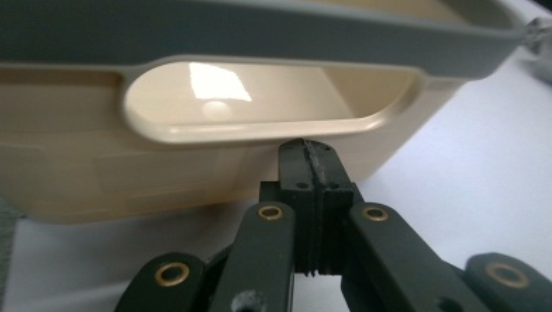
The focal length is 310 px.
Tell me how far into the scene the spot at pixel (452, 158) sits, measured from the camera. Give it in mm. 204
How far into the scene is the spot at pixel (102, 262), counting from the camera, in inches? 4.5
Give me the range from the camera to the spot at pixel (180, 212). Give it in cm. 13.5
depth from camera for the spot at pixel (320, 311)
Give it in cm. 12.4
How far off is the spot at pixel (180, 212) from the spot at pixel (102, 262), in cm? 3.5
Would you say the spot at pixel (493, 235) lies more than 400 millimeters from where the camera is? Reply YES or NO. NO
